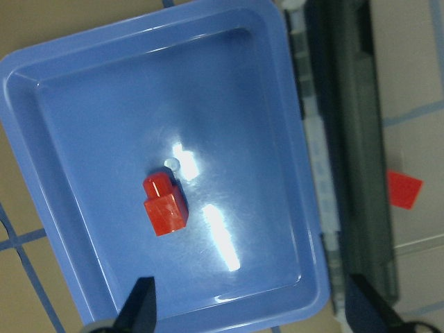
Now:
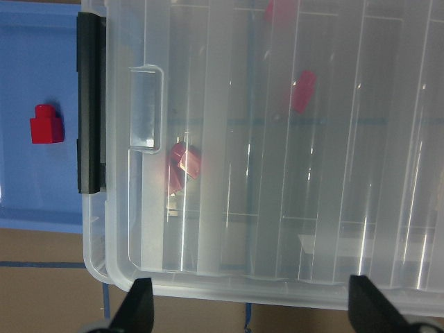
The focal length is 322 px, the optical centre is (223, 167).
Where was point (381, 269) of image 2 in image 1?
out of view
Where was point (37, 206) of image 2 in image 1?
[176, 309]
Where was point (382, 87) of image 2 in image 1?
out of view
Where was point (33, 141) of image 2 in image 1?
[158, 233]
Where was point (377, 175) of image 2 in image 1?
out of view
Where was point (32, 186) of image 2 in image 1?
[162, 287]
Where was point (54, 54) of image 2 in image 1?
[141, 98]
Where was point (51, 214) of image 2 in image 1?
[200, 315]
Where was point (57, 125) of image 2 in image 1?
[179, 197]
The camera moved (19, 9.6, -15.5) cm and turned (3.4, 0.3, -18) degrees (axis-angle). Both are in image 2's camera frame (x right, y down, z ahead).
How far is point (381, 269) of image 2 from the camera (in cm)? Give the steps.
Same point in image 1: out of view, so can't triangulate
Depth: about 31.9 cm
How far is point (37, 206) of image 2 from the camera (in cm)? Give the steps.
Same point in image 1: (176, 309)
Lens distortion: small
Corrected for the turn = (176, 309) rotated by (-3.4, -0.3, 18) degrees = (127, 310)
Parallax in y = 310 - 206 = 104 px
Pixels from centre = 310 - 167 = 143 px
Depth = (focal length * move down - pixels from centre * move ahead) / parallax = (322 * 9.6 - 143 * (-15.5)) / 104 = (3091.2 - (-2216.5)) / 104 = 5307.7 / 104 = 51.0 cm
